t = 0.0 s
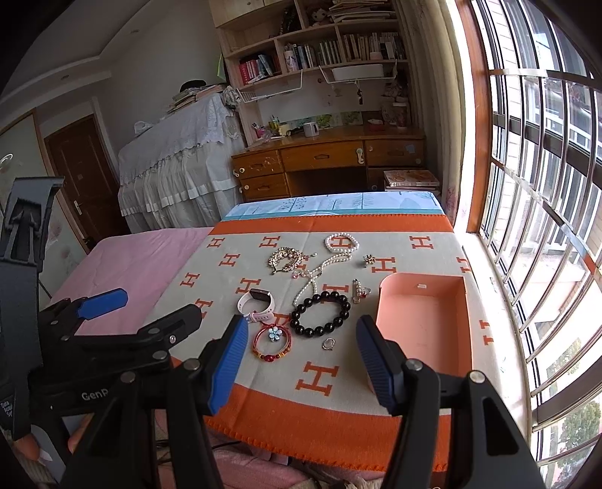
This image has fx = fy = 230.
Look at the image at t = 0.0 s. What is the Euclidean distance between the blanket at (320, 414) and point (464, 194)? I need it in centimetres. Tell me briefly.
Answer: They're about 85.6 centimeters apart.
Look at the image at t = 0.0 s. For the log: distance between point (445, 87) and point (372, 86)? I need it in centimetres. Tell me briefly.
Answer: Somewhere around 96.9 centimeters.
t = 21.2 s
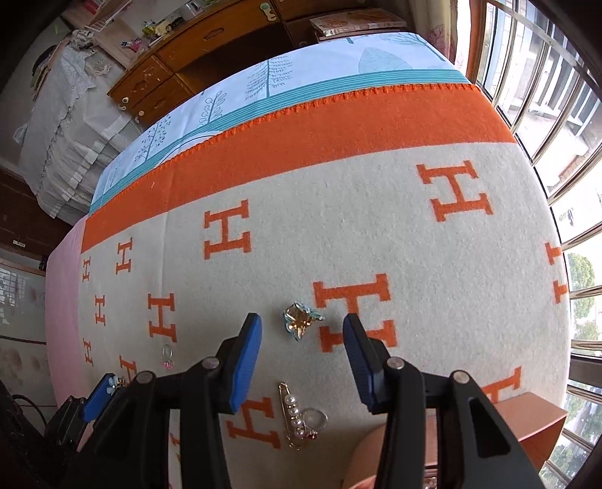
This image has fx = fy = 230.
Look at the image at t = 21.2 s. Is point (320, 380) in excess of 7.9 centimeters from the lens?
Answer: Yes
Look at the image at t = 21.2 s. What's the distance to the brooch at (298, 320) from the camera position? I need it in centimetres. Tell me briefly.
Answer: Roughly 13.5 centimeters.
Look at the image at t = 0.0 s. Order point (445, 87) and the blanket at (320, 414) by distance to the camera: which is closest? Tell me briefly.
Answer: Looks like the blanket at (320, 414).
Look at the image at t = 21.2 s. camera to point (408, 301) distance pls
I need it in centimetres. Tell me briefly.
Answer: 12.4 centimeters or so.
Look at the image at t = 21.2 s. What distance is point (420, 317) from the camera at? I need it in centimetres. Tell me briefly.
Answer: Around 11.9 centimeters.
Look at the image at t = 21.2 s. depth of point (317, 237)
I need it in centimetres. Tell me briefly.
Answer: It's 15.0 centimeters away.
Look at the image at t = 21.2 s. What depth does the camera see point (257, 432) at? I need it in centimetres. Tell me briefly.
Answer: Looks like 13.4 centimeters.
